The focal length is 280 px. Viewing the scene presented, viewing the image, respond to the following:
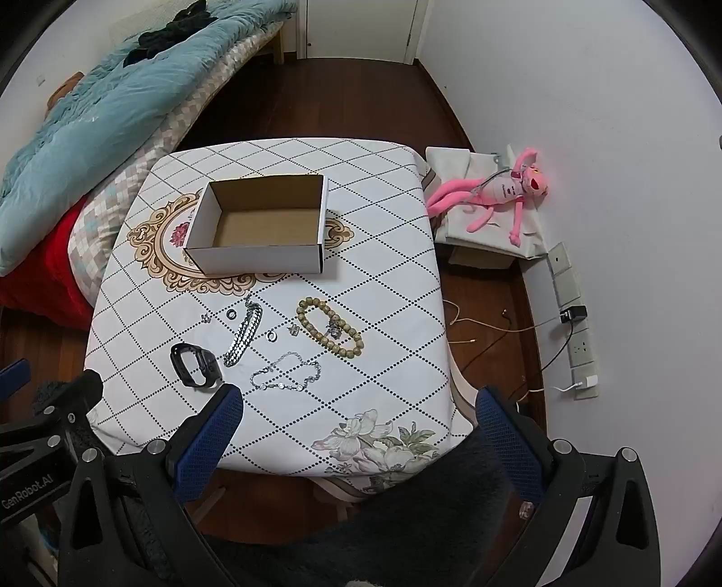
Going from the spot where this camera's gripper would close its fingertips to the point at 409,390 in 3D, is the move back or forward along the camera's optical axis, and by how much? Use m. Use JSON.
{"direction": "forward", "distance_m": 0.194}

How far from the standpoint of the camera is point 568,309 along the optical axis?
1.777ft

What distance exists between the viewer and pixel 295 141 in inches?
18.26

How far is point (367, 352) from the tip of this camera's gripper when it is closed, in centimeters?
20.8

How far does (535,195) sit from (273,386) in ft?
2.69

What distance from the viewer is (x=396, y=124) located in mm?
1191

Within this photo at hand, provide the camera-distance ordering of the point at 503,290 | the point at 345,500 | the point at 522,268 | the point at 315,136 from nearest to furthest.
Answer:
the point at 345,500 < the point at 522,268 < the point at 503,290 < the point at 315,136

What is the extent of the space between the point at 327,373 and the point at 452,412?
0.18 m

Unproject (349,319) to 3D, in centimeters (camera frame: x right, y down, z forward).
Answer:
(-1.2, 1.6, 34.9)

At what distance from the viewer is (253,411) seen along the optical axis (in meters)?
0.30

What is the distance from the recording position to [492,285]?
88.7 cm

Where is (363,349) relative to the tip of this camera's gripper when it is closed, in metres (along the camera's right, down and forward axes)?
(0.004, 0.015, 0.208)

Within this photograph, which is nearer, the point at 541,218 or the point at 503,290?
the point at 541,218

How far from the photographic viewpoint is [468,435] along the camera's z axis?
1.057ft

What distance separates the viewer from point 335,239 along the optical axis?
1.276 ft

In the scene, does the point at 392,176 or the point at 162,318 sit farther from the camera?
the point at 392,176

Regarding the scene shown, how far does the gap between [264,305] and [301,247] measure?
9.4 centimetres

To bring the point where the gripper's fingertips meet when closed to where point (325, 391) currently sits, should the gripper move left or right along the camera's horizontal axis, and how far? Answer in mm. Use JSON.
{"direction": "left", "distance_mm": 40}

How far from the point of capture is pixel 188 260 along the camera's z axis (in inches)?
14.01

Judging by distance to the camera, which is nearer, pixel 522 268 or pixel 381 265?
pixel 381 265

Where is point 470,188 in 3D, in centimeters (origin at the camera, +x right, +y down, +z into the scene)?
(35.0, -37.2, 76.7)

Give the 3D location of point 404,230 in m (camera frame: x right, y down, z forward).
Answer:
(0.068, -0.114, 0.404)

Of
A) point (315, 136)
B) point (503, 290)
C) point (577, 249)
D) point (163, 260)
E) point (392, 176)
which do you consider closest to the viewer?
point (163, 260)

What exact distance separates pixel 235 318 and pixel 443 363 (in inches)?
10.70

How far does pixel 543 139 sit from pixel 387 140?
73.7 centimetres

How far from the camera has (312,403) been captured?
1.012 ft

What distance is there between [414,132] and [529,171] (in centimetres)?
76.7
